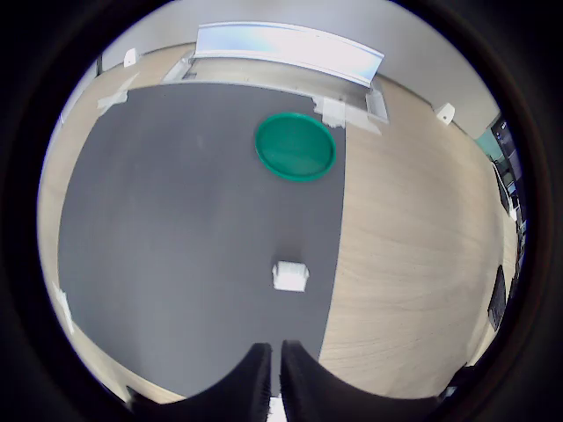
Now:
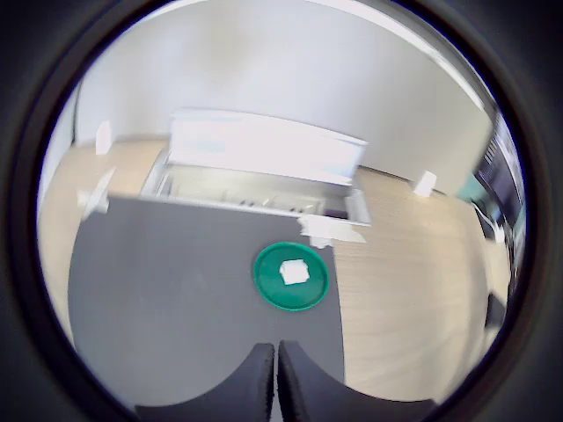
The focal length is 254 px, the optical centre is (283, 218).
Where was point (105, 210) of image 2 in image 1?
[123, 101]
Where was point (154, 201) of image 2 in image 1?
[172, 84]
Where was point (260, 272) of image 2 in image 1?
[263, 138]
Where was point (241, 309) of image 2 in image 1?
[235, 173]
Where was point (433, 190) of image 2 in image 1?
[453, 122]
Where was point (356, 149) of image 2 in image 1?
[375, 59]
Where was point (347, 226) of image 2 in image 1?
[364, 115]
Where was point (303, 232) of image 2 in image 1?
[315, 109]
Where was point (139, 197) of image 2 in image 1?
[159, 84]
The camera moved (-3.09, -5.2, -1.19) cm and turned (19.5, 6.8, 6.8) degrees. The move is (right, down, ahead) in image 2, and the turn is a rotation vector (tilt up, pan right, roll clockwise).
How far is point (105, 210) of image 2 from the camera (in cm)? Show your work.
In image 1: (123, 101)
Lens distortion: too large to triangulate
Depth ≈ 26.2 cm
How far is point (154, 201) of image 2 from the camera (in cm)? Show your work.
In image 1: (172, 84)
Lens distortion: too large to triangulate
Depth ≈ 29.6 cm
